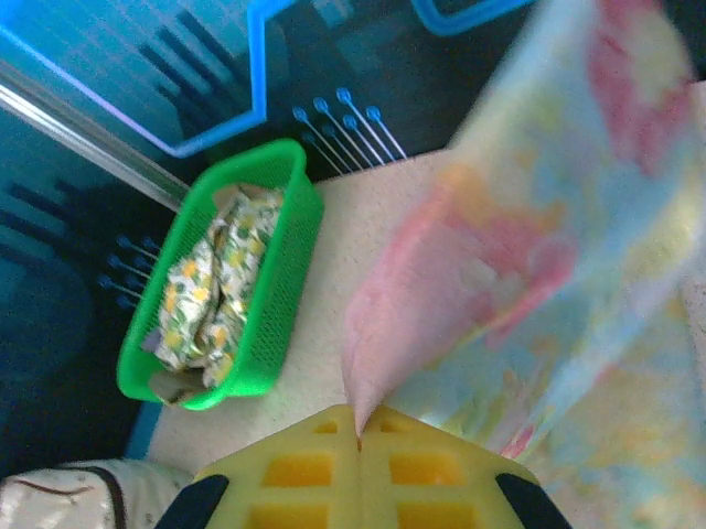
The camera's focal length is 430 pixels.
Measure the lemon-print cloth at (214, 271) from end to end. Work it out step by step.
Actual size ≈ 24.3 cm
Opposite edges: (185, 368), (239, 192)
Size in the image = √((239 − 185)² + (368 − 192)²) = 184 px
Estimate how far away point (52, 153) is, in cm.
64.1
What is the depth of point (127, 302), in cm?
71.5
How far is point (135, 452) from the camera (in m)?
0.664
